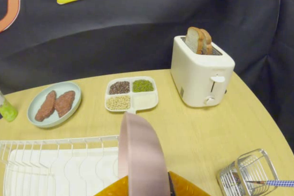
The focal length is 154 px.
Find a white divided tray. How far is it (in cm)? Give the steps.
Position in the image: (131, 95)
Opposite edges: (105, 94), (157, 94)
Apparent size = 157 − 105 = 52 px
True size ≈ 17.0 cm
Depth = focal length × true size ÷ apparent size = 154 × 17.0 ÷ 52 = 50.3 cm
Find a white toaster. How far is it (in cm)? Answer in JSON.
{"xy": [202, 70], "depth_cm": 32.7}
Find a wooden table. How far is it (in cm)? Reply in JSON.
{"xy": [196, 140], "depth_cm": 36.1}
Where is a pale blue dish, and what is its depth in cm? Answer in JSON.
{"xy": [54, 104], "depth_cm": 44.5}
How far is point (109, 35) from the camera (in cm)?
49.5
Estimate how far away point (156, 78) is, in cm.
55.5
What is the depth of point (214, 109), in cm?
42.6
